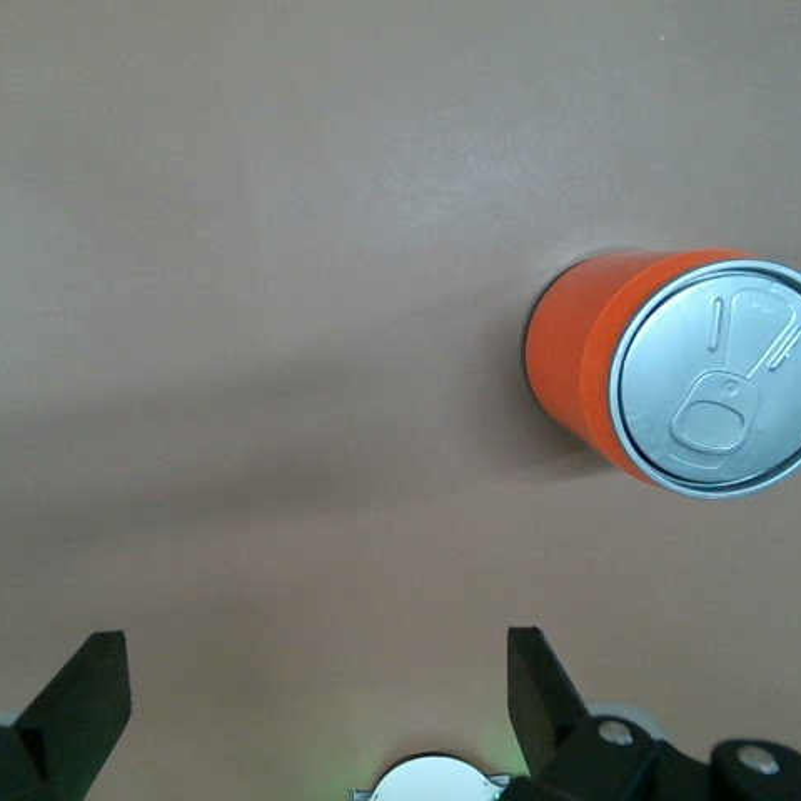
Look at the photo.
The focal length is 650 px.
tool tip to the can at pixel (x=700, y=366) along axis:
0.283 meters.
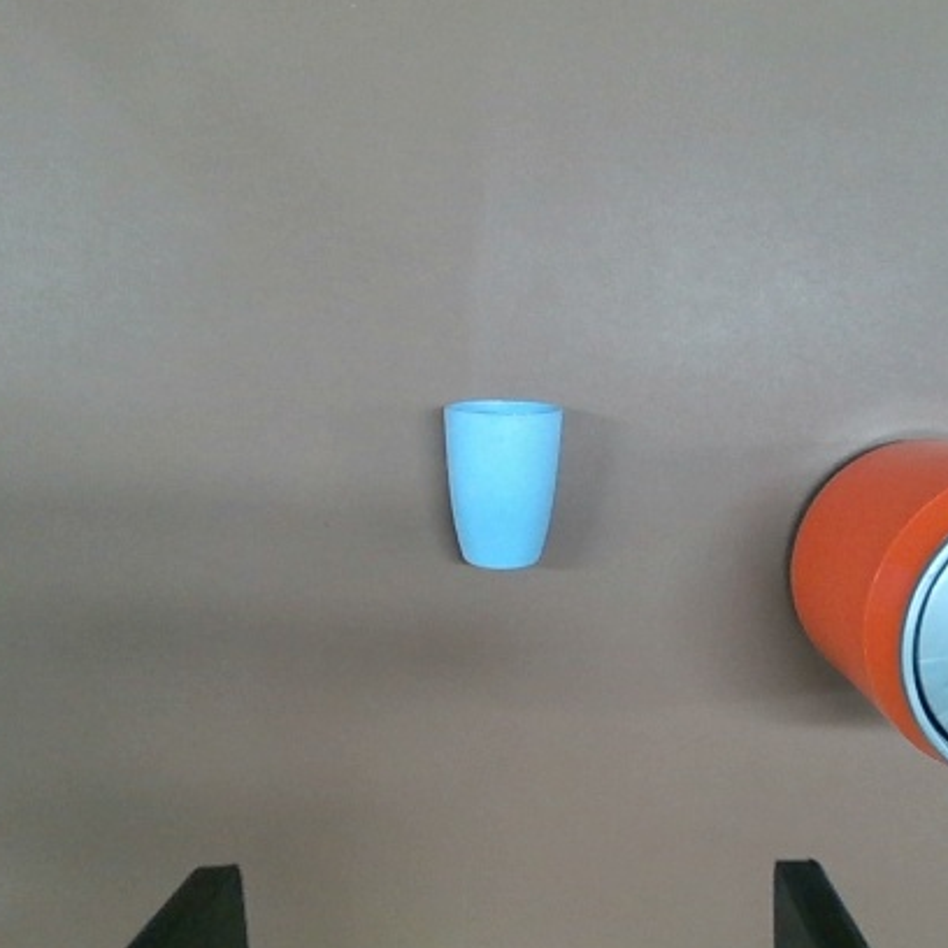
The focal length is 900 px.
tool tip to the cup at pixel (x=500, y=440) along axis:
0.422 meters.
